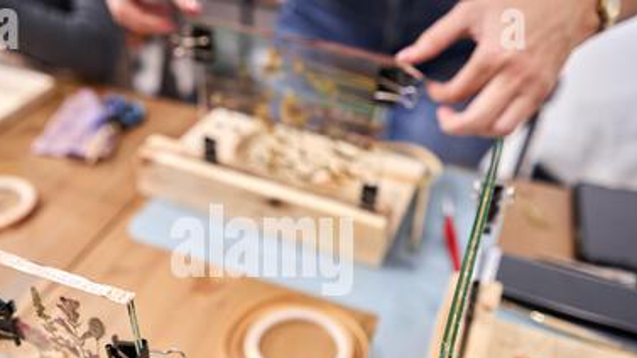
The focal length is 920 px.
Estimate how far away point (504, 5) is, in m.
0.76
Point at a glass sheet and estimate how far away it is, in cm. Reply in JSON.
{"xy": [68, 347], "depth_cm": 62.2}
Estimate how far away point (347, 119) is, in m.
0.88
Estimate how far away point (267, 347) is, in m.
0.79
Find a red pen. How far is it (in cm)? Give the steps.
Position in the image: (451, 232)
Endpoints: (446, 198), (457, 271)
Span in pixels = √((457 - 446)² + (271 - 198)²) = 74 px
True span ≈ 7.2 cm
Depth = focal length · true span / span in pixels = 920 · 7.2 / 74 = 89.5 cm
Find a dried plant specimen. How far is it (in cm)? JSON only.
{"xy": [75, 350], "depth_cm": 62.1}
